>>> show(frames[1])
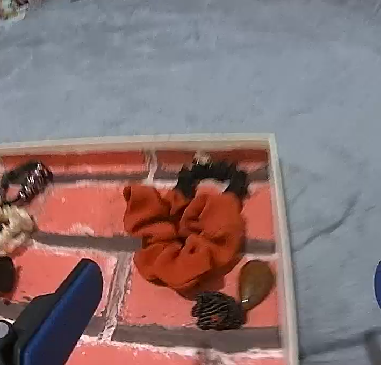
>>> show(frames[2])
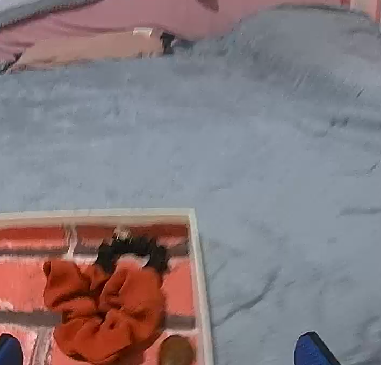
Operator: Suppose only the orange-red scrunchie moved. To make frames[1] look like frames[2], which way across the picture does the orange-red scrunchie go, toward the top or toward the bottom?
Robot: Toward the bottom.
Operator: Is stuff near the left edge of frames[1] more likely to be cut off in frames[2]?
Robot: Yes.
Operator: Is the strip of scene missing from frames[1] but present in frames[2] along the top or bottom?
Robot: Top.
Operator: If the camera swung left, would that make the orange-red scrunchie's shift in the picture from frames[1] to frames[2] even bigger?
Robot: No.
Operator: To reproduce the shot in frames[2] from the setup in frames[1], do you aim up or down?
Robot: Up.
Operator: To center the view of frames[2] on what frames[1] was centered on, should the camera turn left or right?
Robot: Left.
